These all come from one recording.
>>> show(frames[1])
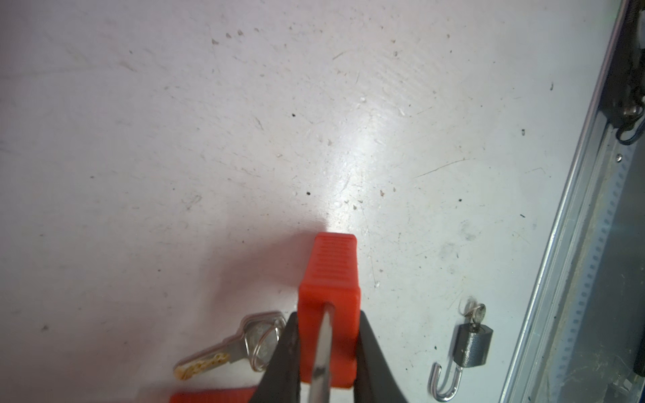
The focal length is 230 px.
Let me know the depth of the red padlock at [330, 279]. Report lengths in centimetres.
roughly 7.6 cm
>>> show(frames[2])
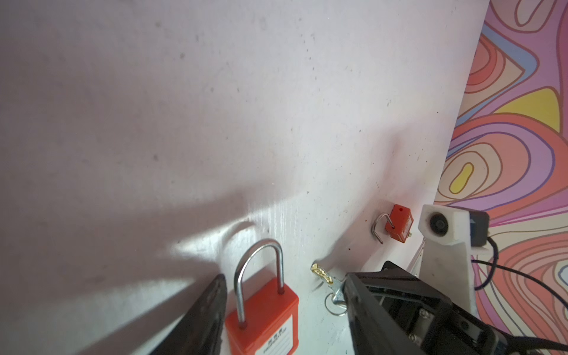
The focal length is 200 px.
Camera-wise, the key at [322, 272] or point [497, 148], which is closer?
the key at [322, 272]
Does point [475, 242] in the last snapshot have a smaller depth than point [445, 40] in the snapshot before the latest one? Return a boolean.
false
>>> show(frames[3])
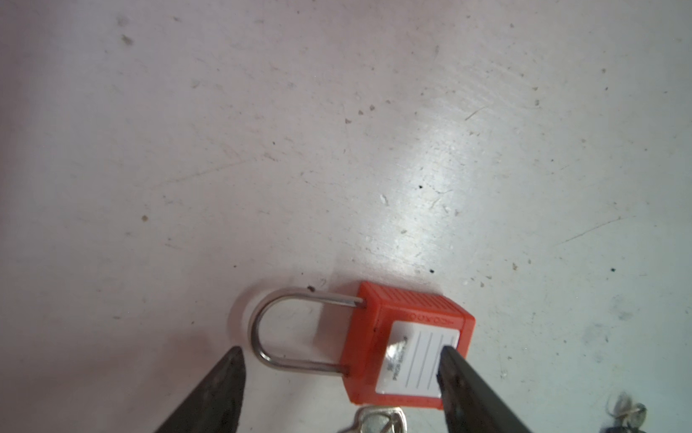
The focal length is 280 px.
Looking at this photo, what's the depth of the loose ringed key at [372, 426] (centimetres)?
roughly 13.4 cm
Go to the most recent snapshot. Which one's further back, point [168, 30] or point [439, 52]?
point [439, 52]
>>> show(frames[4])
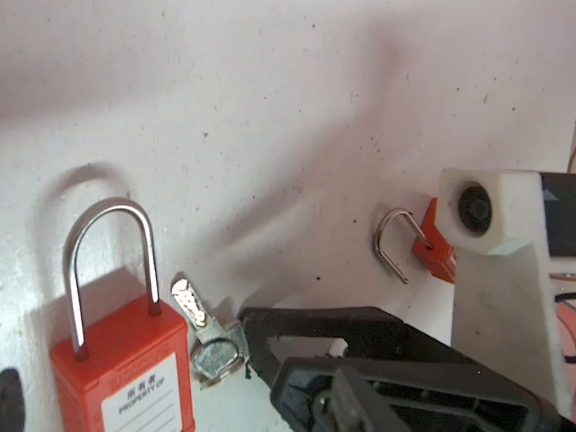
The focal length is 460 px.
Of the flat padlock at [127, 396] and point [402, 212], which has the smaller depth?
the flat padlock at [127, 396]
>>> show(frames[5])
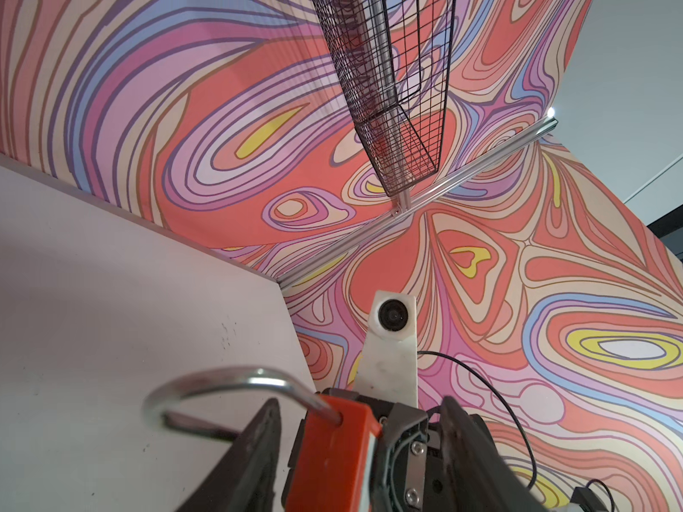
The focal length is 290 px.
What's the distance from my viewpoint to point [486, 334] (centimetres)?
roughly 72.5 cm
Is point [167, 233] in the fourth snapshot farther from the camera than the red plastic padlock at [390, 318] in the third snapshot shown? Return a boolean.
true
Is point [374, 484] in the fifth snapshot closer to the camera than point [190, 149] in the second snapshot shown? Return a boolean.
false
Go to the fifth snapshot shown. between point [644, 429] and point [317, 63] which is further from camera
point [644, 429]
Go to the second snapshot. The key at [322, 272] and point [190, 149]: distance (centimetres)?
roughly 14.7 cm
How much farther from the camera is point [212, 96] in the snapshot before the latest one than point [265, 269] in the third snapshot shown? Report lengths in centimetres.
4.8 cm
